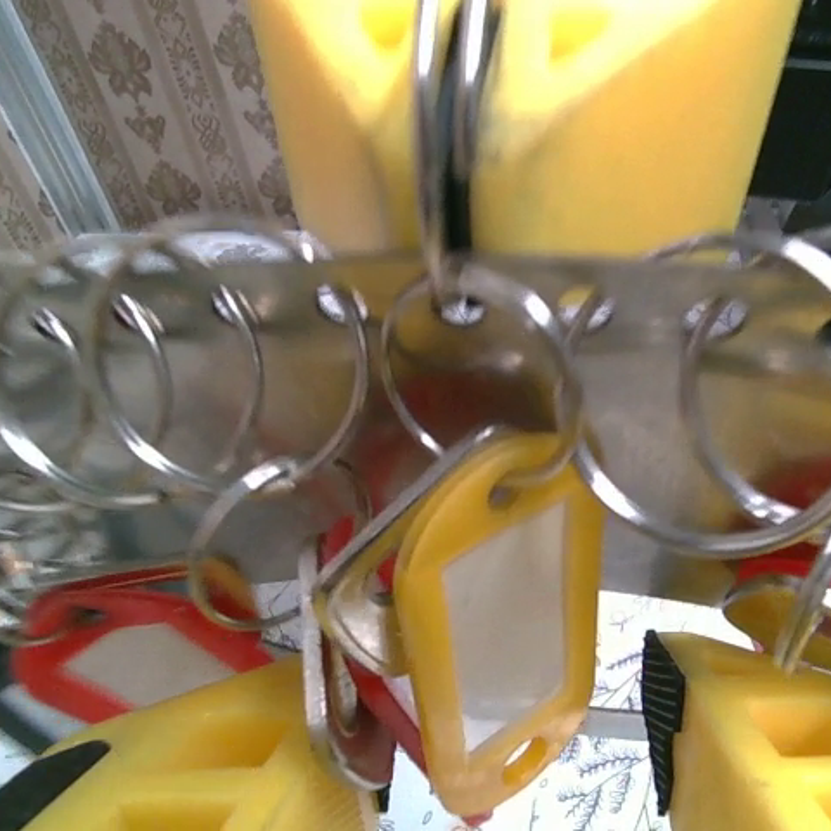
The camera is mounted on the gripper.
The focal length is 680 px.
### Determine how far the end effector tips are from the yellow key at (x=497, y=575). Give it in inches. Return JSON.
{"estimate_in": 1.3}

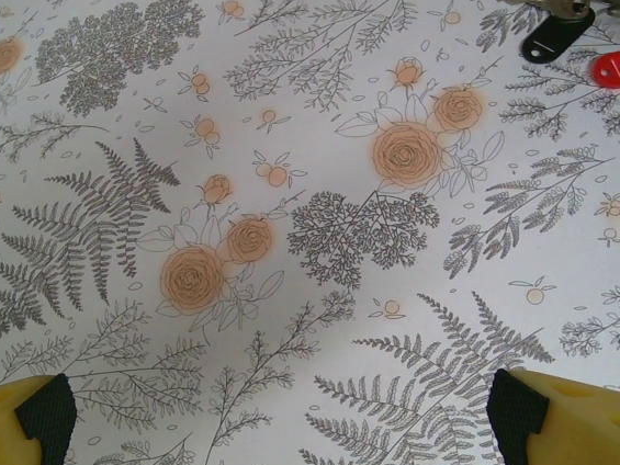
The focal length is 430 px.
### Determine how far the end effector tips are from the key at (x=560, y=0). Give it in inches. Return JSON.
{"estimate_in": 11.8}

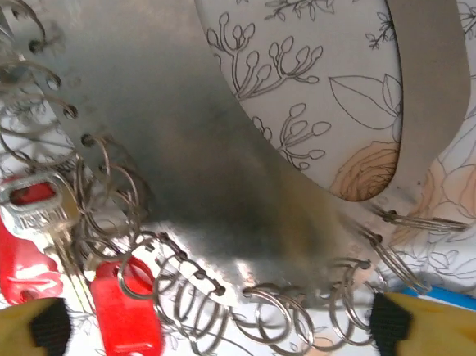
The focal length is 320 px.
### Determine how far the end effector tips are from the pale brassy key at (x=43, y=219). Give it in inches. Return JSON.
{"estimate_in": 2.6}

